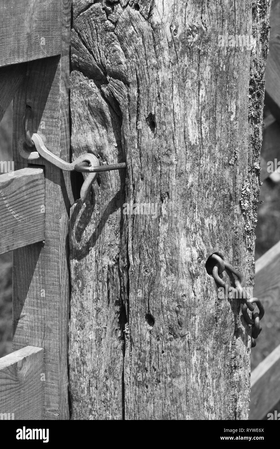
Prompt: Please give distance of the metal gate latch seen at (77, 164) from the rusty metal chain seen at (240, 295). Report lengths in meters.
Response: The distance is about 0.281 m.

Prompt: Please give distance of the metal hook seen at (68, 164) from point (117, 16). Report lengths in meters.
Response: The distance is about 0.201 m.

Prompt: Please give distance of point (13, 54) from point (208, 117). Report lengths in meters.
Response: The distance is about 0.260 m.

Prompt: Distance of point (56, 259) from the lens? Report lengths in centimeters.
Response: Estimated at 103.3 cm.

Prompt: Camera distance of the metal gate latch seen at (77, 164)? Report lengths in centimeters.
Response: The camera is 98.1 cm from the metal gate latch seen at (77, 164).

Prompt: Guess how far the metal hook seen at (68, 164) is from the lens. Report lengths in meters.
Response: 0.989 m or so.

